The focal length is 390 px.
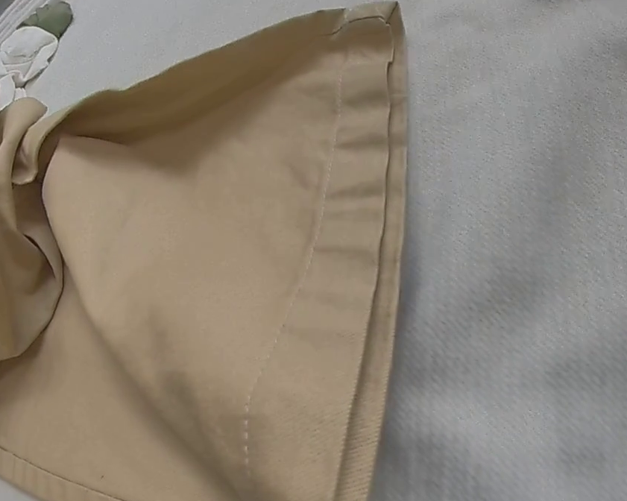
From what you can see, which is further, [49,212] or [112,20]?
[112,20]

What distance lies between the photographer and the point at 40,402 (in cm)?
14.1

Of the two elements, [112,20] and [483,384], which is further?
[112,20]

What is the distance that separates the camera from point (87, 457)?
4.74 inches

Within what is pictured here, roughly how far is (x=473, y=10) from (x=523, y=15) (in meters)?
0.022

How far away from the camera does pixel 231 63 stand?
15.8 cm

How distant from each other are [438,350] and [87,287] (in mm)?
118

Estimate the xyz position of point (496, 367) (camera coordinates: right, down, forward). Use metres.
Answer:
(0.049, 0.029, 0.093)

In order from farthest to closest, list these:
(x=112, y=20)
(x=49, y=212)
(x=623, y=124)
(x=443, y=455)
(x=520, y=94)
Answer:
1. (x=112, y=20)
2. (x=49, y=212)
3. (x=520, y=94)
4. (x=623, y=124)
5. (x=443, y=455)

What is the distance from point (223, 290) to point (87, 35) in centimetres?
39.1

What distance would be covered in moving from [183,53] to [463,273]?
22.2 cm

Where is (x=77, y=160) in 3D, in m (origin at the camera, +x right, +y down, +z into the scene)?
(-0.100, -0.042, 0.152)

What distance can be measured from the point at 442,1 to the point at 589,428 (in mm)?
184

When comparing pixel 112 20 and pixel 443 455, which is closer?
pixel 443 455

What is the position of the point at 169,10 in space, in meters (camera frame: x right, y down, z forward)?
(-0.110, -0.194, 0.282)

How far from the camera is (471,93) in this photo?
13.6 centimetres

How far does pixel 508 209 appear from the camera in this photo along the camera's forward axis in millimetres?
111

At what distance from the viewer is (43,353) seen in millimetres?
153

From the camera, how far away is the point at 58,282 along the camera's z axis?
161 mm

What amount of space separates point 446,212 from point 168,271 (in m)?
0.090

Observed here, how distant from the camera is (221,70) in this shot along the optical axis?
15.9cm

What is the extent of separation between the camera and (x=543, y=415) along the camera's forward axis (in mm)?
83

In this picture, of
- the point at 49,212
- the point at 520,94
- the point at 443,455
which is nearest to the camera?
the point at 443,455
